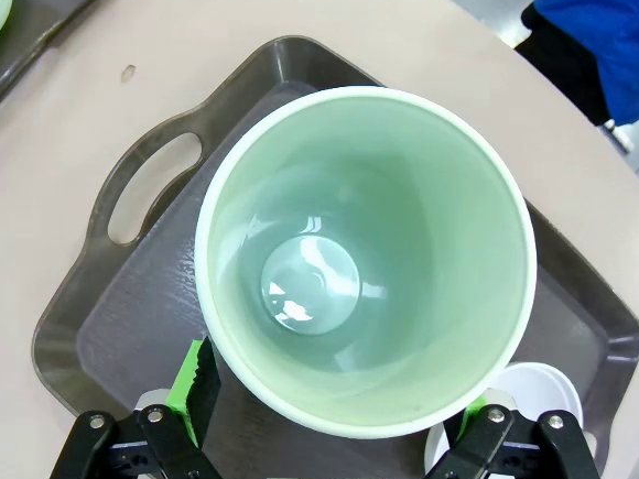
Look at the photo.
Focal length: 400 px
Compared with the white bowl located at (530,390), the point at (548,347) is farther from the lens by 3.6 cm.
Between the pale green cup located at (365,258) and the white bowl located at (530,390), the distance is 15.3 cm.
Between the point at (136,68) and the point at (548,347), the distance is 38.0 cm.
